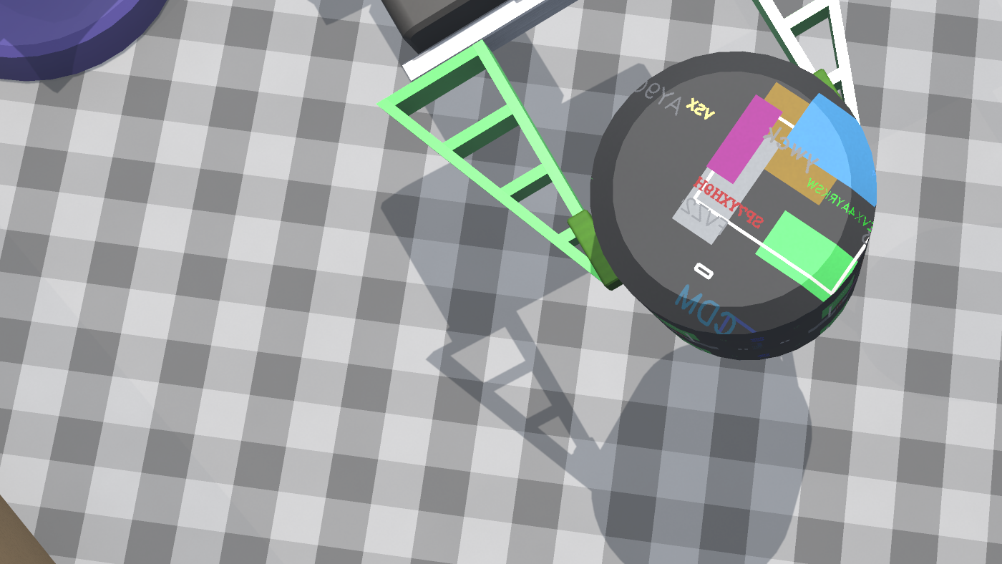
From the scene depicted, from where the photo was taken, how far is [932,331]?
87.6 cm

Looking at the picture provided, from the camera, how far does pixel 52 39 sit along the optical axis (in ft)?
2.891

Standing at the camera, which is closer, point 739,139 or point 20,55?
point 739,139

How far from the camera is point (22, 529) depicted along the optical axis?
2.721ft

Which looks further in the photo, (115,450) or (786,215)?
(115,450)

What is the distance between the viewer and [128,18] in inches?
35.20

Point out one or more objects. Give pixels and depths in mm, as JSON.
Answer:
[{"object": "jar", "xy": [736, 202], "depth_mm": 465}]

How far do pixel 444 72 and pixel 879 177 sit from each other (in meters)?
0.396

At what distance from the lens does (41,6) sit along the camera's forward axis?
2.906 ft

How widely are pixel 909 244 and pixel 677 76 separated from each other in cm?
44.0

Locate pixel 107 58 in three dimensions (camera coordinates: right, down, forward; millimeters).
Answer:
(-179, -102, 910)

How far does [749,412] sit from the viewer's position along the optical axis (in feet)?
2.841

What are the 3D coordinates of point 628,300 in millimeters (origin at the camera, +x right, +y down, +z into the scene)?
(56, 8, 881)

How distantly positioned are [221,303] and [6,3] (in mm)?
164

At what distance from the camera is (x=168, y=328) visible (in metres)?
0.879

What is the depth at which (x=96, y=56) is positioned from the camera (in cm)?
90.2

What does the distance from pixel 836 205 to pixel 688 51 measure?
462mm
